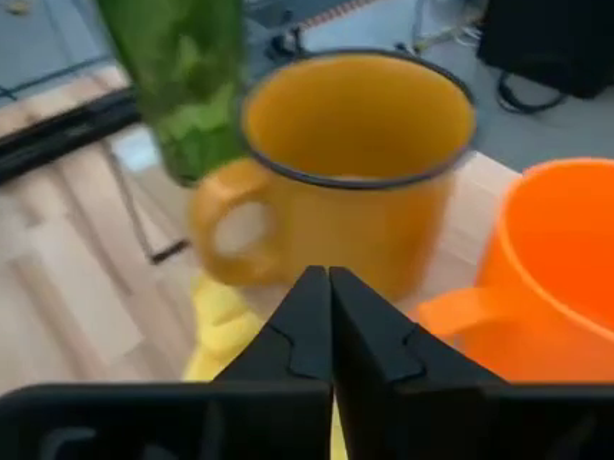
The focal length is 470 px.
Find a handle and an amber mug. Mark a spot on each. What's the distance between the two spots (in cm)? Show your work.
Handle: pixel (460, 310), depth ≈ 15.4 cm
Amber mug: pixel (358, 118), depth ≈ 25.3 cm
Difference across the image ≈ 8.5 cm
Depth difference = 25.3 - 15.4 = 9.9 cm
Straight-line distance = √(difference across the image² + depth difference²) = √(8.5² + 9.9²) = 13.0 cm
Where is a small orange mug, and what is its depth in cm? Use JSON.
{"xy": [610, 300], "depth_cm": 19.9}
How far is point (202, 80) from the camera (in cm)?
25.8
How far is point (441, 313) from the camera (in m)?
0.154
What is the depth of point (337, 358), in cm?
8.9
